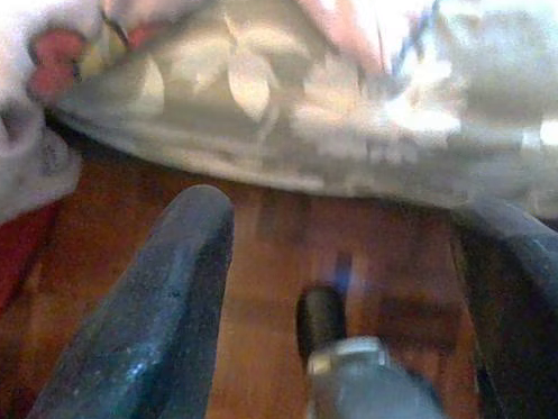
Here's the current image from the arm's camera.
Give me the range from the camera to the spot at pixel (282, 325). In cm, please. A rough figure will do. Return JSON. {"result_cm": 66}
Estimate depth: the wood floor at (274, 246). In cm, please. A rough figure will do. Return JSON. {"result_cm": 67}
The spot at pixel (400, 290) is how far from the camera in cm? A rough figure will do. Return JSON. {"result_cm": 66}
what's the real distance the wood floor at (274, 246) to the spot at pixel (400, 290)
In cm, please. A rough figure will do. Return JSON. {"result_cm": 19}
